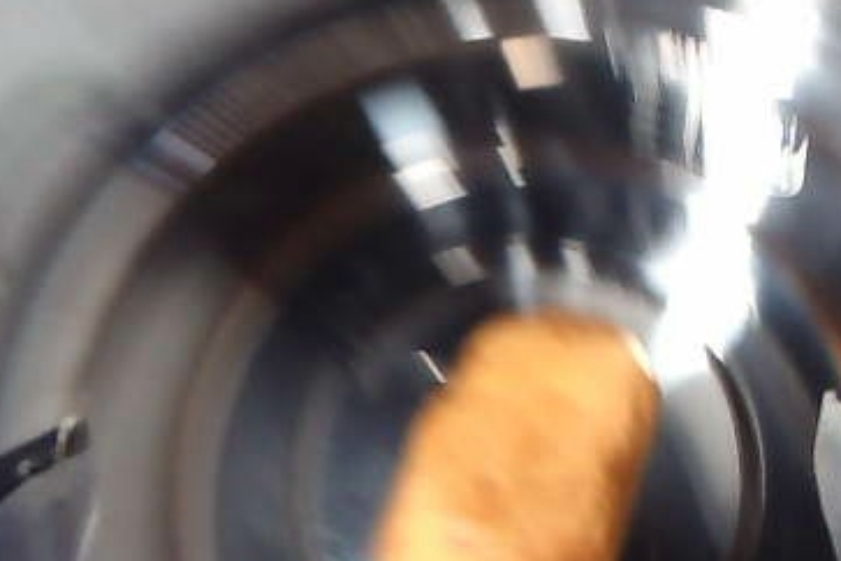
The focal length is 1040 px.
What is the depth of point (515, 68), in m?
0.265
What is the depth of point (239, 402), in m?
0.294
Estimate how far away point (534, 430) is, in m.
0.244
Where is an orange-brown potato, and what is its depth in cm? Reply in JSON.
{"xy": [501, 529], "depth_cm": 23.4}
